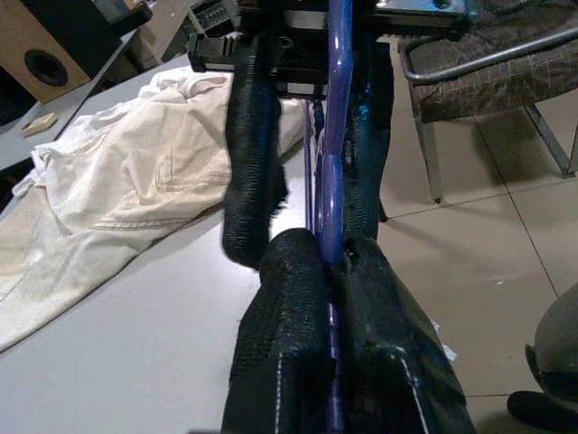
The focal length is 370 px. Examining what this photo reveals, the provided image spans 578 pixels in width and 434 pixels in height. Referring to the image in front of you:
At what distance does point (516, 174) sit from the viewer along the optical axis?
1109mm

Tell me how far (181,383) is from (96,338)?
0.480 feet

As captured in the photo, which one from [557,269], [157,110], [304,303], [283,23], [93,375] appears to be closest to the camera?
[304,303]

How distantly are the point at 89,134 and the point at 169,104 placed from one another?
0.267 m

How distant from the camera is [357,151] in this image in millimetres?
129

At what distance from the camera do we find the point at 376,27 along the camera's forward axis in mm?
138

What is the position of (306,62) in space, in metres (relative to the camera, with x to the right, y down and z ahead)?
(0.008, -0.062, 0.146)

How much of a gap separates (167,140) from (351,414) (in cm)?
49.2

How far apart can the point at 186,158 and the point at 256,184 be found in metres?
0.368

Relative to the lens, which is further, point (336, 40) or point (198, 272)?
point (198, 272)

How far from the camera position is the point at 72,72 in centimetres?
99.6

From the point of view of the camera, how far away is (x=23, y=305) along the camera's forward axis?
1.610 ft

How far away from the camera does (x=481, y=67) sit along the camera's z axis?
2.741 feet

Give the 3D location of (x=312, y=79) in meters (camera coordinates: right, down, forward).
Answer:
(0.011, -0.057, 0.152)

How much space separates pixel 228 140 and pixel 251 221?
0.034 m

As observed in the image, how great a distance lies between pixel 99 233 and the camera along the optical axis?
45.0 cm

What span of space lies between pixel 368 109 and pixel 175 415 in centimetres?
29.7

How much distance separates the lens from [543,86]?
32.34 inches

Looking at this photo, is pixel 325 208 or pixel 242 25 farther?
pixel 242 25

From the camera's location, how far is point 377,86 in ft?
0.461

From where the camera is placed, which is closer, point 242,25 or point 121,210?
point 242,25

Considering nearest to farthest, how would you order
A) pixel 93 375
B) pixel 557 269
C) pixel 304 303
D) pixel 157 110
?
pixel 304 303
pixel 93 375
pixel 157 110
pixel 557 269

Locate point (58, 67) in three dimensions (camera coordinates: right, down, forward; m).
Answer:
(-0.621, -0.403, 0.986)
